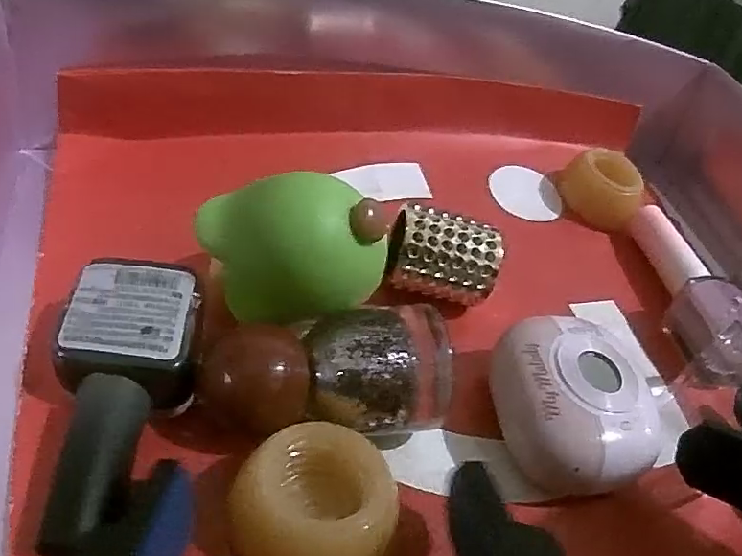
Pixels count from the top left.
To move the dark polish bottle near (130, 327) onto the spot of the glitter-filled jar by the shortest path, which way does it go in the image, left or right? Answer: right
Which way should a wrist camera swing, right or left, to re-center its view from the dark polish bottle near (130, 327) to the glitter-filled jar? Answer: right
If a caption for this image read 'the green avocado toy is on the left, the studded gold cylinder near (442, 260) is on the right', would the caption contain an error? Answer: no
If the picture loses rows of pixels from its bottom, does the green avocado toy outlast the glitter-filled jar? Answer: yes
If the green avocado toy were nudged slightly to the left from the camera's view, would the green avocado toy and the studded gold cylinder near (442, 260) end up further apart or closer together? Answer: further apart
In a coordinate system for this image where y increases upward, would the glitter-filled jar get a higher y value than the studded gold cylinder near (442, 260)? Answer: no
